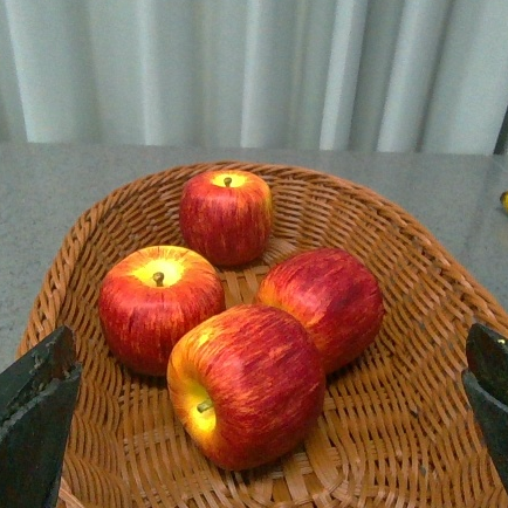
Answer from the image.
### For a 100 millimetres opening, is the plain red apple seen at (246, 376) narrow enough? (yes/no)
Yes

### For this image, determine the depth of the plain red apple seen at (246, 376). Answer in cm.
Approx. 19.2 centimetres

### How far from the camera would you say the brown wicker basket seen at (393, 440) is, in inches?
Approx. 9.3 inches

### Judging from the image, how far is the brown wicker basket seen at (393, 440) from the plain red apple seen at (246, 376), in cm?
Approx. 9.9 centimetres

